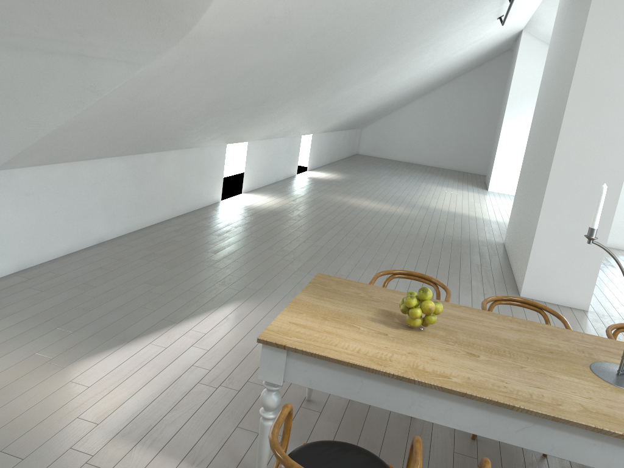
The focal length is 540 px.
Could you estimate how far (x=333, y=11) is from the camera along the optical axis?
4.54m

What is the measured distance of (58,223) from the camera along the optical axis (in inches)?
199

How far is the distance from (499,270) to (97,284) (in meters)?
4.81

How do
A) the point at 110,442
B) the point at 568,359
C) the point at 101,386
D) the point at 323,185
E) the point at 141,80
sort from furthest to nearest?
1. the point at 323,185
2. the point at 141,80
3. the point at 101,386
4. the point at 110,442
5. the point at 568,359

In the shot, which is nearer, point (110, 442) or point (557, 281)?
point (110, 442)

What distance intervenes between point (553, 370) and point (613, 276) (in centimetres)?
585

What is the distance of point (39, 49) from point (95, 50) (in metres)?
0.49

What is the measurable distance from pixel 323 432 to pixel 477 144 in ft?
54.2

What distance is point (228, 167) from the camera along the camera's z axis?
75.7 feet

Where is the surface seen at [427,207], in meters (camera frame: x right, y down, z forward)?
(2.27, -0.20, 10.64)

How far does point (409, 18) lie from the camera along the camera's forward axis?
620 centimetres

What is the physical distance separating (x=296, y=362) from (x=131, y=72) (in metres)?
2.46

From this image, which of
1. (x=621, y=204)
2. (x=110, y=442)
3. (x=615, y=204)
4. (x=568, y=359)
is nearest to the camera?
(x=568, y=359)

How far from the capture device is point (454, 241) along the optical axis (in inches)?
321

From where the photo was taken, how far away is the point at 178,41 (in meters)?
3.56

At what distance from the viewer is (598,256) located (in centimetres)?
569

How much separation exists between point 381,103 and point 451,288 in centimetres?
900

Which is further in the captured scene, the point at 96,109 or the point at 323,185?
the point at 323,185

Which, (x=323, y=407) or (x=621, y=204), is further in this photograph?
(x=621, y=204)

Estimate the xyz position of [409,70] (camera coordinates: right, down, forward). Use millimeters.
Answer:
(1923, -2886, 10620)

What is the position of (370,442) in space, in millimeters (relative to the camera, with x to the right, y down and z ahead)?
(330, 1258, 3030)

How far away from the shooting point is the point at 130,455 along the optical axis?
2651mm

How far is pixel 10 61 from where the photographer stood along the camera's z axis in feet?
13.1
